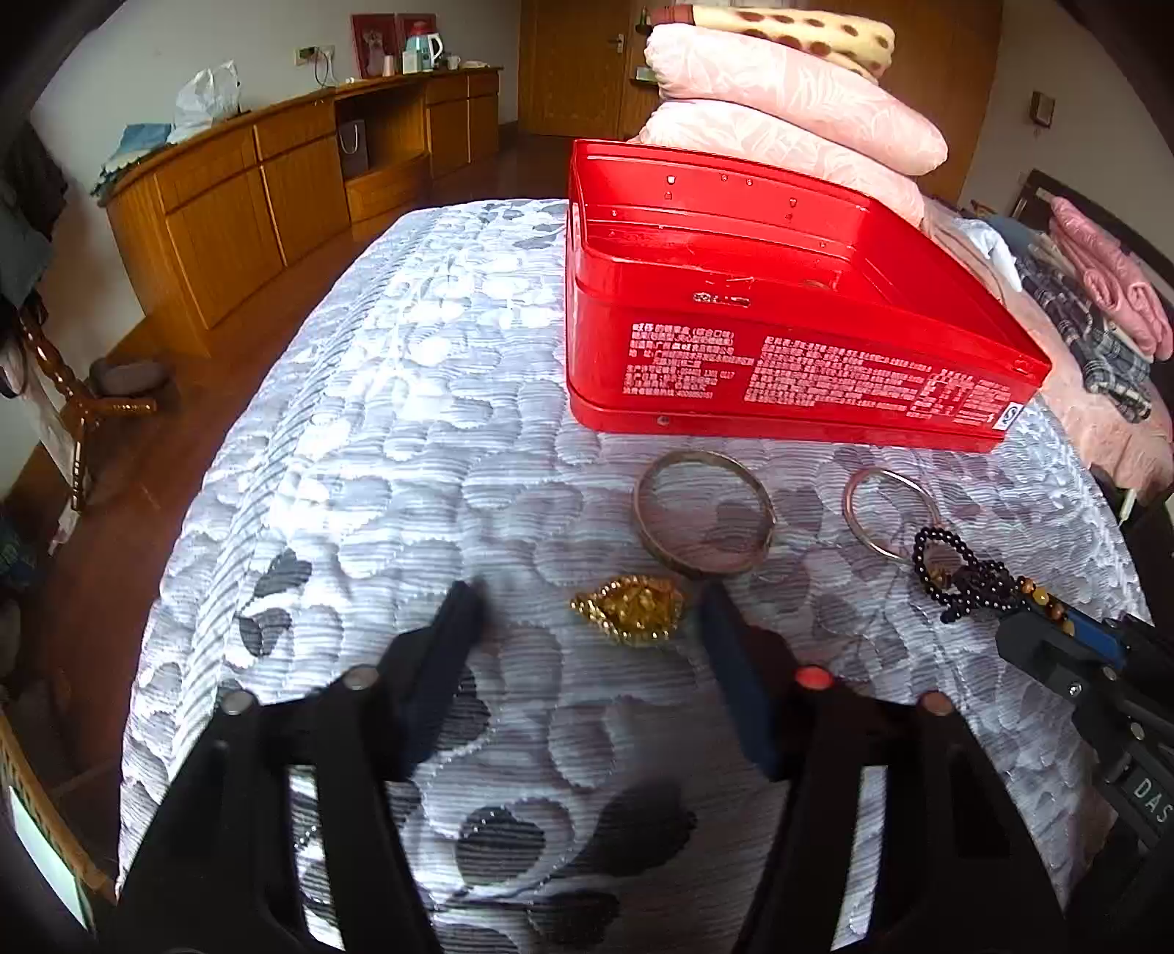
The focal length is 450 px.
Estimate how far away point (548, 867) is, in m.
0.078
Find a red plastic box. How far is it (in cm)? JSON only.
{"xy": [739, 299], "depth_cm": 12.1}
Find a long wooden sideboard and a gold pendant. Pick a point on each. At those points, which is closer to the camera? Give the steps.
Long wooden sideboard: at (275, 183), depth ≈ 95.2 cm
Gold pendant: at (637, 610), depth ≈ 11.9 cm
Depths: 11.9 < 95.2
Closer: gold pendant
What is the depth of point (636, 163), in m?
0.265
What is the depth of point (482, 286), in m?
0.233
